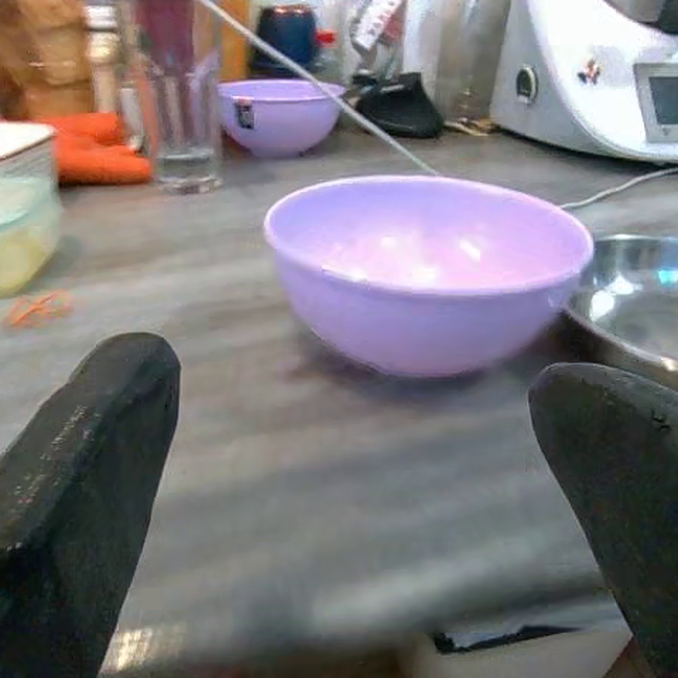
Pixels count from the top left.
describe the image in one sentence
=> A gripper's two dark fingers point at a cluttered kitchen counter with purple bowls, a metal bowl, a clear glass, carrots and a white appliance.
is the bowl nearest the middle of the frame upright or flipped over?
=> It's upright, with its opening facing up.
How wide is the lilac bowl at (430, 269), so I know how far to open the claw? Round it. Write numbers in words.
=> twelve centimetres
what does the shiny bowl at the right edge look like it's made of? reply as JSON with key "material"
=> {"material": "metal"}
